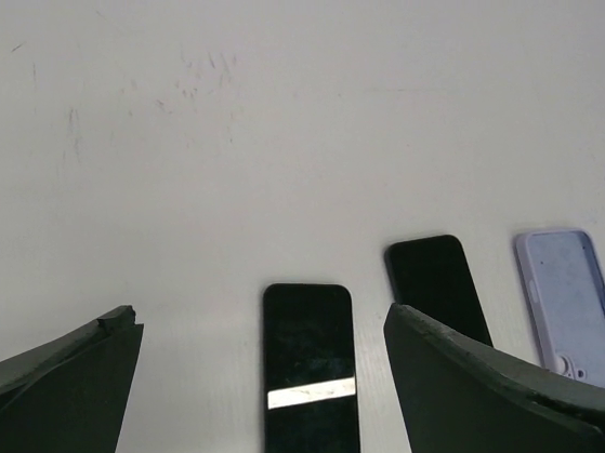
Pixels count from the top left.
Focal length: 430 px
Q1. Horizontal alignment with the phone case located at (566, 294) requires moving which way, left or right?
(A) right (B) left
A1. A

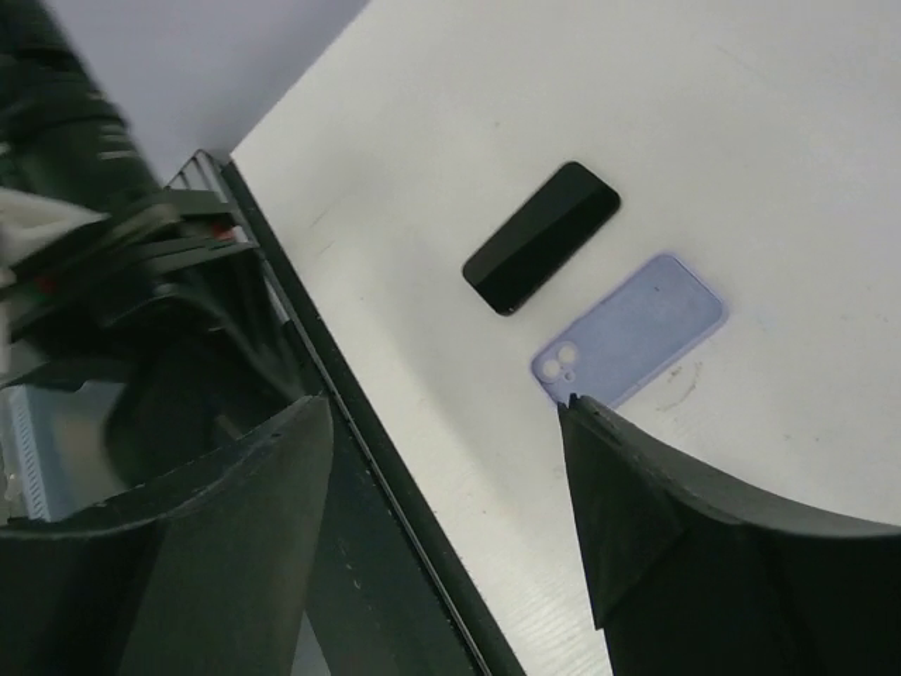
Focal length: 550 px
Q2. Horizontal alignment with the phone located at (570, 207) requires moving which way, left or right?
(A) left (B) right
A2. B

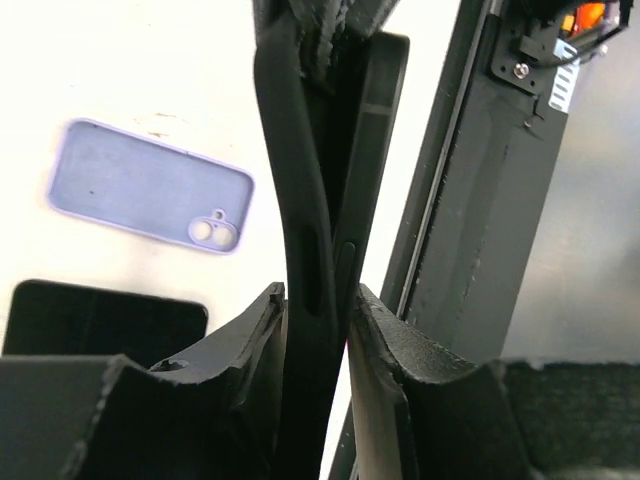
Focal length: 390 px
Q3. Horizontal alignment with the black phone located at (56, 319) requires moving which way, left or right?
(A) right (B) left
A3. B

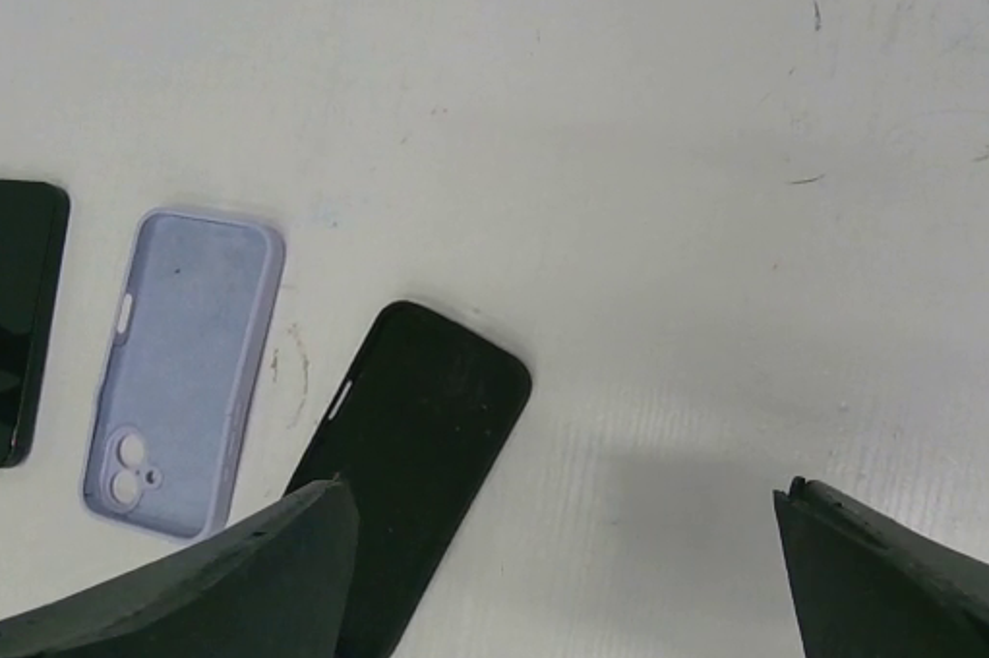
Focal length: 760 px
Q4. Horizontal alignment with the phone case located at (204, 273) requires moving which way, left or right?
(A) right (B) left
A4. B

